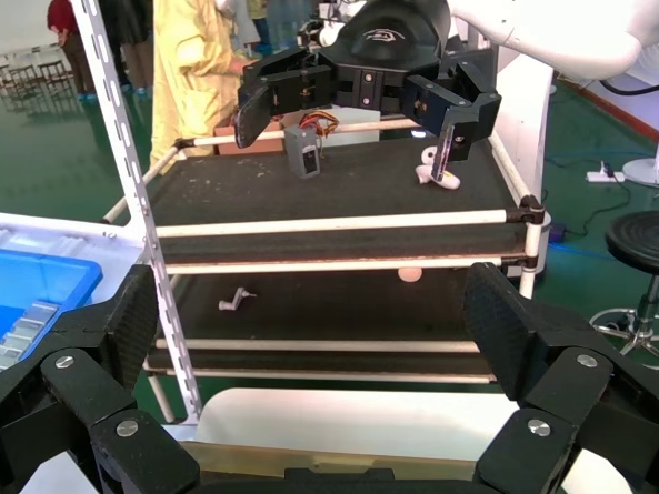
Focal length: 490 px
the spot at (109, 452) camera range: 7.7 centimetres
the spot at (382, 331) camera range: 151.4 centimetres
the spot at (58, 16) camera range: 457.6 centimetres
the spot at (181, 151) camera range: 182.9 centimetres
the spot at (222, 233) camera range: 122.5 centimetres
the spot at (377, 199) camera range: 134.1 centimetres
